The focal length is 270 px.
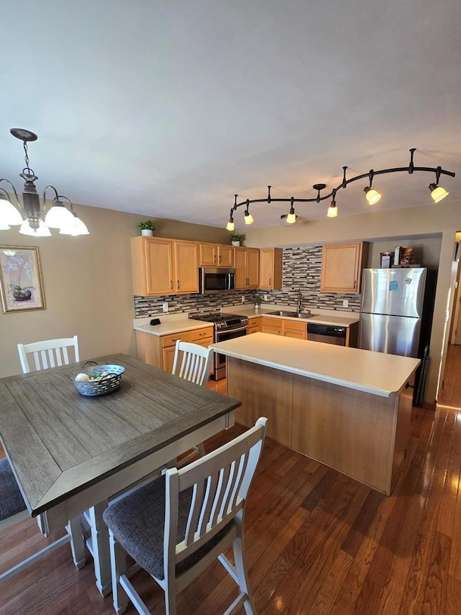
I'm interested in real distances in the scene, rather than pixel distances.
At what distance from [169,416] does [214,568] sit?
882mm

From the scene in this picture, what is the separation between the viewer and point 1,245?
8.56 ft

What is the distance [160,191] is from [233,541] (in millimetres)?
2655

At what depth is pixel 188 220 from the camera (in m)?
4.06

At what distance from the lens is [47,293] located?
292 centimetres

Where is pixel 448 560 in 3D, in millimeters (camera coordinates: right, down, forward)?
(1212, 1403, 1469)

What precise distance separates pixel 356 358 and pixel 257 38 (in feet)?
6.67

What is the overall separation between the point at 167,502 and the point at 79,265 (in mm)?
2994

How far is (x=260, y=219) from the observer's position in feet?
12.9

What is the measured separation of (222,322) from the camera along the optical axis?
3980 millimetres

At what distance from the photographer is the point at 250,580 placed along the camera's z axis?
1.40m

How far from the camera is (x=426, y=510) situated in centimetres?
179

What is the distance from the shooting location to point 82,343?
3215mm

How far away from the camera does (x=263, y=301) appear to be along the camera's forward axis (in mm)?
5386

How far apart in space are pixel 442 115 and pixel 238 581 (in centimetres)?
242

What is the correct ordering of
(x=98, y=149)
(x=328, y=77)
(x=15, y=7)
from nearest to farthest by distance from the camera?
1. (x=15, y=7)
2. (x=328, y=77)
3. (x=98, y=149)

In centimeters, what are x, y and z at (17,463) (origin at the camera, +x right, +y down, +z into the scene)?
(-87, 64, 110)

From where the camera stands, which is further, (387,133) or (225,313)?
(225,313)

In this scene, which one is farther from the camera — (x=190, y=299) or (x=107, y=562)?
(x=190, y=299)

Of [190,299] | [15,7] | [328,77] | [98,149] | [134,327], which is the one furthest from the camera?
[190,299]

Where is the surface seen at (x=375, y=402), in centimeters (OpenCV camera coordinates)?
(103, 67, 189)

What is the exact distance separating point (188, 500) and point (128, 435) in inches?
16.4

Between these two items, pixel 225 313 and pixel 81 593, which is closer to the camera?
pixel 81 593
